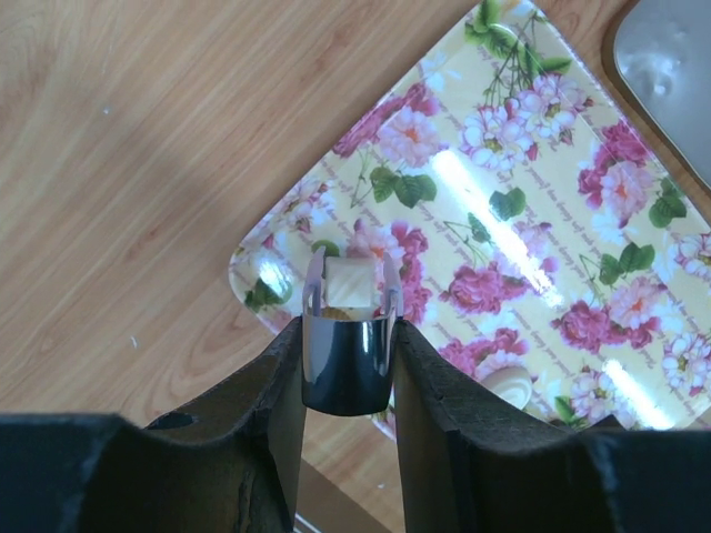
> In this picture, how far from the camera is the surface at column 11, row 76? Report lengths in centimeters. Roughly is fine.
Around 24 centimeters.
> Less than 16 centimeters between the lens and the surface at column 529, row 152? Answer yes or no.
No.
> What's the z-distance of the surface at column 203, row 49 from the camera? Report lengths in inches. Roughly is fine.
Looks like 10 inches.
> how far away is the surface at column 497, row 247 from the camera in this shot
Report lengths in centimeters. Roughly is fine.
It's 27 centimeters away.
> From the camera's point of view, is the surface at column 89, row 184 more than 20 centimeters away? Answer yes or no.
Yes.
